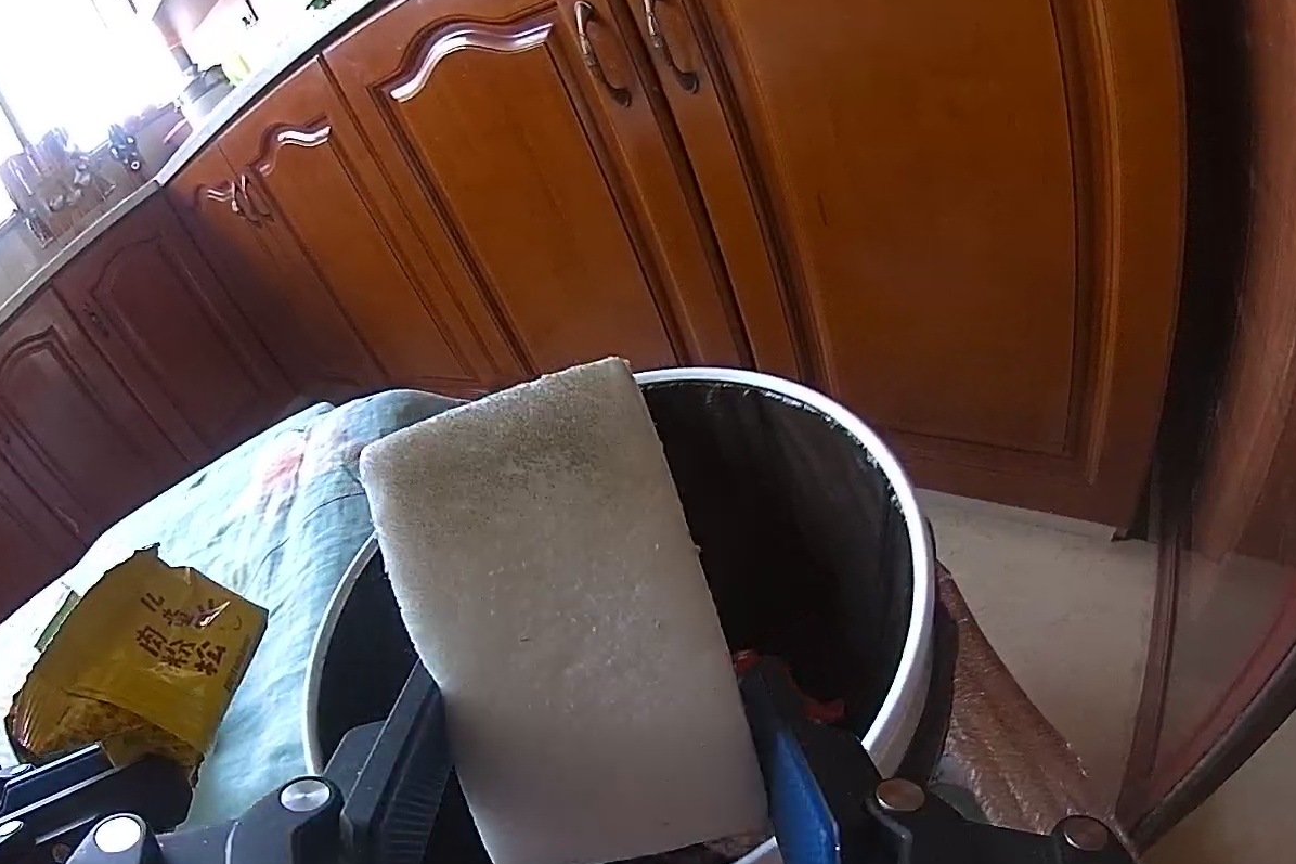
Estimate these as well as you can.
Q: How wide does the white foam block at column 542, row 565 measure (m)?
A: About 0.044 m across.
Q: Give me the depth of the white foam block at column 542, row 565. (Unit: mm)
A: Approximately 98 mm.
